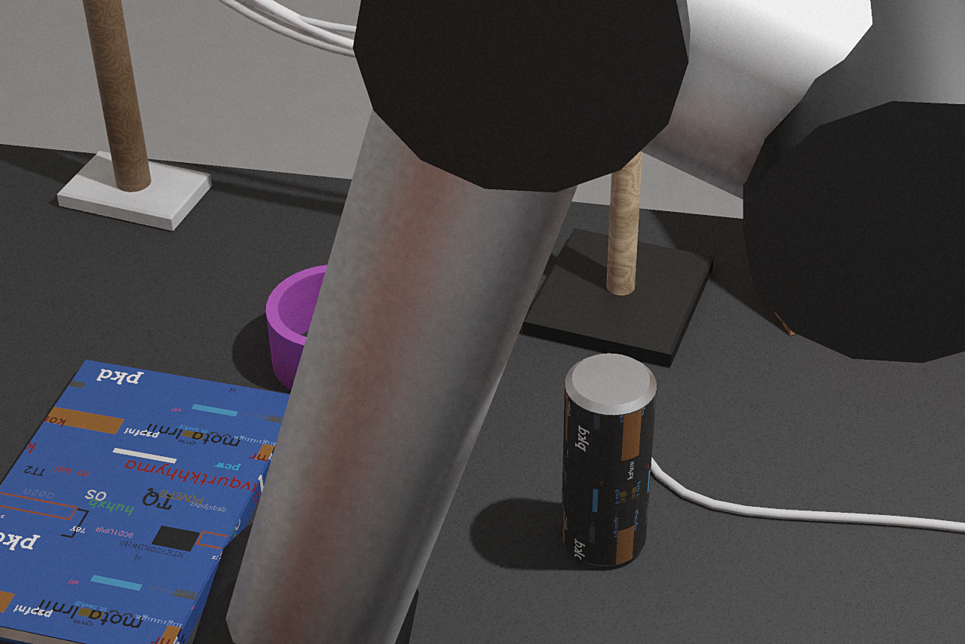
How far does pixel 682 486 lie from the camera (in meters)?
1.08

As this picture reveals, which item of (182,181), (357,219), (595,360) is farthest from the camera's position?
(182,181)

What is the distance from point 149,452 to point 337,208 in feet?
1.02

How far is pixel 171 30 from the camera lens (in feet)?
9.13

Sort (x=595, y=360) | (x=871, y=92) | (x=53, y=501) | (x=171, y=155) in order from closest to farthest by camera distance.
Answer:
(x=871, y=92) < (x=595, y=360) < (x=53, y=501) < (x=171, y=155)

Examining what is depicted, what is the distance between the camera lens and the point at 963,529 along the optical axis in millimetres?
1046

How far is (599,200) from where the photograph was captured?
239.0 centimetres

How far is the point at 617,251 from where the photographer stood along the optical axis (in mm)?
1191

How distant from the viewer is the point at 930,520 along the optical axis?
1.05 meters

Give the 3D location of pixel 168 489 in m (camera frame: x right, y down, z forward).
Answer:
(-0.201, 0.107, 1.068)

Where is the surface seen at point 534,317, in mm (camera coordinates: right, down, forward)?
(37, -3, 1196)

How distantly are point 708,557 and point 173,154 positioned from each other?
5.339ft

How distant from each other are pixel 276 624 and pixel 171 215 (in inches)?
23.43

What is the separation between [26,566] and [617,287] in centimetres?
45.6

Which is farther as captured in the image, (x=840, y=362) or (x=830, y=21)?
(x=840, y=362)

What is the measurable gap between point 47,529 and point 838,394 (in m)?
0.53

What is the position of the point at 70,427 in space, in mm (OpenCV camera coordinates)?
(-275, 70, 1114)

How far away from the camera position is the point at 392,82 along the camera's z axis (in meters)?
0.55

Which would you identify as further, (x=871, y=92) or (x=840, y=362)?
(x=840, y=362)

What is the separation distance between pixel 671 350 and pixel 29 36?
189.7cm

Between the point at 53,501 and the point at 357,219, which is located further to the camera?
the point at 53,501

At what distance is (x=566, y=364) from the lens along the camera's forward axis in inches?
46.43

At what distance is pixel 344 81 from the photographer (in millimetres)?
2651
